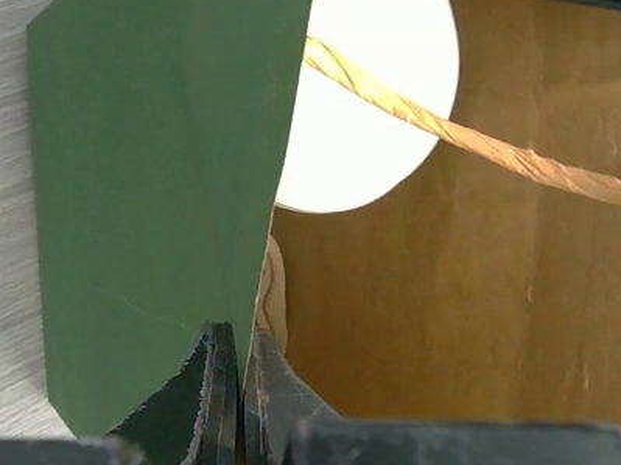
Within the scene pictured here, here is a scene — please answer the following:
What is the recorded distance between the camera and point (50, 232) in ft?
1.00

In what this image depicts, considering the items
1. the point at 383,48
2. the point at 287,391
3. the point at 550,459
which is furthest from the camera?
the point at 383,48

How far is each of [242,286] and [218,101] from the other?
4.4cm

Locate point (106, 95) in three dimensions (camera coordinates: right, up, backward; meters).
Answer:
(-0.075, 0.050, -0.220)

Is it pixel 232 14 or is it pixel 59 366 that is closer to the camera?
pixel 232 14

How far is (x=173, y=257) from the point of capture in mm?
171

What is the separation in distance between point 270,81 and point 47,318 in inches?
9.70

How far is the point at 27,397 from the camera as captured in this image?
328mm

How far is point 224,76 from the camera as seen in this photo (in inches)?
5.62

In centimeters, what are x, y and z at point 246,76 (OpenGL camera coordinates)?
(-1.4, 3.4, -13.5)

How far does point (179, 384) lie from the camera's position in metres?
0.10

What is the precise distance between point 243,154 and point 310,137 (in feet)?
0.20

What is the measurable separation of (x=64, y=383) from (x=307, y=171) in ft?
0.61

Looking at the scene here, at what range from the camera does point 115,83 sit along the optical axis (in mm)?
210

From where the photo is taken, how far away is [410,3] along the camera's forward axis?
19.7cm

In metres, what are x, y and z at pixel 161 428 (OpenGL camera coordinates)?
(-0.020, -0.026, -0.079)

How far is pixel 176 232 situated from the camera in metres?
0.17

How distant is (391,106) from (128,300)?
0.11 meters

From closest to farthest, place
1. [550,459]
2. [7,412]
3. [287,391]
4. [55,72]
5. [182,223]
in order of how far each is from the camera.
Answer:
[550,459] → [287,391] → [182,223] → [55,72] → [7,412]

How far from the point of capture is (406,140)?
206mm

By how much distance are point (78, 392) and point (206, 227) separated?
0.16 m

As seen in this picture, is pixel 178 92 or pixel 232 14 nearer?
pixel 232 14

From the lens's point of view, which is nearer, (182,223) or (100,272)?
(182,223)
